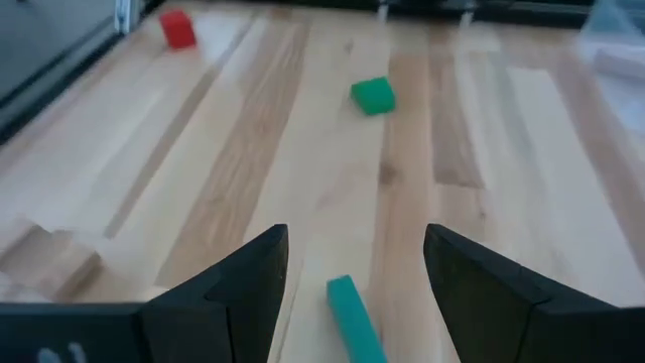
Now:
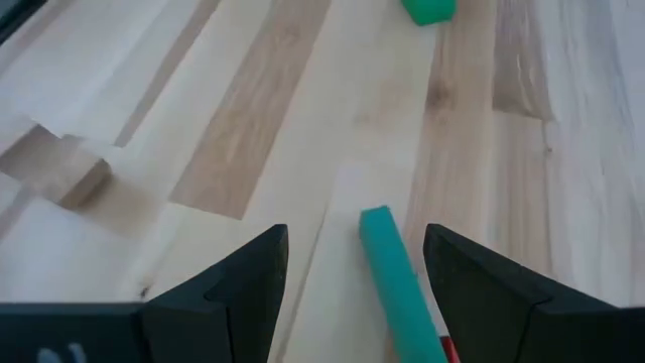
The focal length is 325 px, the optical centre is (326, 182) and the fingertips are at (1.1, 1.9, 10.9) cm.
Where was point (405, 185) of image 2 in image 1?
[365, 254]
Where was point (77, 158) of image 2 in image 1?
[70, 252]
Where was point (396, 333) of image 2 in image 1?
out of view
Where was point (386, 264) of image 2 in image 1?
[350, 328]
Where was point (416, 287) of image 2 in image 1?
[378, 347]
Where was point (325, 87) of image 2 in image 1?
[291, 173]
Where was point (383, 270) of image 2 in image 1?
[348, 334]
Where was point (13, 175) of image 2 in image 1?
[10, 275]
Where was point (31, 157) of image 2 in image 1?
[27, 256]
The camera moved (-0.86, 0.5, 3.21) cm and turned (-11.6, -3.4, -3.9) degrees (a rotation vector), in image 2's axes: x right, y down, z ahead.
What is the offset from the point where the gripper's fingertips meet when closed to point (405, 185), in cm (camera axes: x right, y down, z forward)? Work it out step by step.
In image 1: (365, 254)
Lens distortion: small
Corrected for the turn = (365, 254) rotated by (11.6, 3.4, 3.9) degrees = (381, 190)
Shift in x = 381 - 405 = -24 px
Pixels from centre = 381 - 326 = 55 px
Depth = (focal length × move right - pixels from centre × move ahead) / shift = (325 × (-0.86) - 55 × 3.21) / (-24) = (-279.5 - 176.55) / (-24) = -456.05 / (-24) = 19.0 cm
Right of the camera = (x - centre x) × depth / focal length = (405 - 326) × 19.0 / 325 = 4.6 cm
Down from the camera = (y - centre y) × depth / focal length = (185 - 182) × 19.0 / 325 = 0.2 cm
From the fingertips = (right, down, depth) - fingertips = (4.6, 0.2, 19.0) - (1.1, 1.9, 10.9) = (3.5, -1.7, 8.1) cm
Between the fingers? no
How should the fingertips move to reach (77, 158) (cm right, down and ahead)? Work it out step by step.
In image 1: (70, 252)
Lens distortion: small
Corrected for the turn = (70, 252) rotated by (11.6, 3.4, 3.9) degrees = (102, 168)
Shift in x = 102 - 77 = 25 px
Pixels from centre = 102 - 326 = -224 px
Depth = (focal length × move right - pixels from centre × move ahead) / shift = (325 × (-0.86) - (-224) × 3.21) / 25 = (-279.5 - (-719.04)) / 25 = 439.54 / 25 = 17.6 cm
Right of the camera ≈ -13.7 cm
Down from the camera ≈ -1.3 cm
From the fingertips = (right, down, depth) - fingertips = (-13.7, -1.3, 17.6) - (1.1, 1.9, 10.9) = (-14.8, -3.2, 6.7) cm
Between the fingers? no
